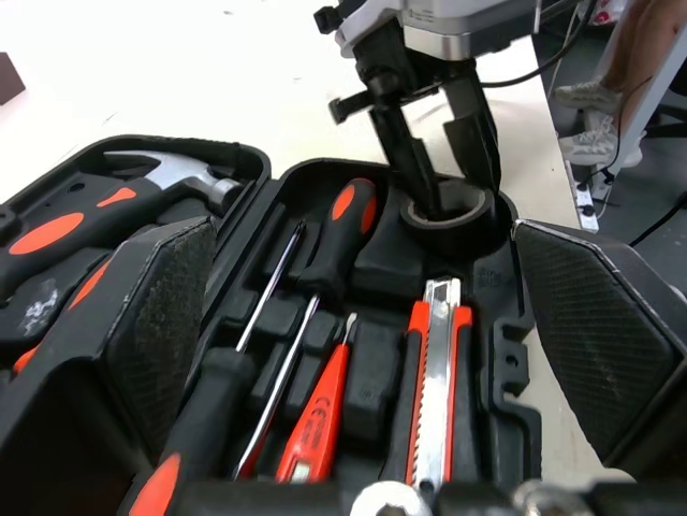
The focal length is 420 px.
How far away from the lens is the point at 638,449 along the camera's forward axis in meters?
0.063

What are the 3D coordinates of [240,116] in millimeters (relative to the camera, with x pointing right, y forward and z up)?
(-93, 378, 126)

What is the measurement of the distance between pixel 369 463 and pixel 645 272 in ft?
0.431

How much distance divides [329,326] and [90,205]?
0.517 feet

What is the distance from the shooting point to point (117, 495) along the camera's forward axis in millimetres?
64

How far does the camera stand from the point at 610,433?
0.066m

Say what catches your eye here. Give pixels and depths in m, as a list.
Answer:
- utility knife (434,387): 0.168 m

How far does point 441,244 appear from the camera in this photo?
222 millimetres

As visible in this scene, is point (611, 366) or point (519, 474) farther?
point (519, 474)

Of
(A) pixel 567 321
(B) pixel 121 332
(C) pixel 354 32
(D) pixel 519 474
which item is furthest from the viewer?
(C) pixel 354 32

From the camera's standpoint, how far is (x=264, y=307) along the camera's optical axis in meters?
0.199

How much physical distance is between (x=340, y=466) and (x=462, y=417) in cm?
5.1

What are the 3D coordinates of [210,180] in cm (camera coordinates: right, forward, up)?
(-8.4, 26.4, 4.8)

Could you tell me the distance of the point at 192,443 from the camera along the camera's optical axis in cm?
15.1

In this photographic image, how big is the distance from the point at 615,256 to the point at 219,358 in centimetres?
14.8

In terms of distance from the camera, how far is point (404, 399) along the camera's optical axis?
0.171 metres

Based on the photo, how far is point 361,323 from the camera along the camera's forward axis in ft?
0.635

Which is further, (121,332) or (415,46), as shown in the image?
(415,46)
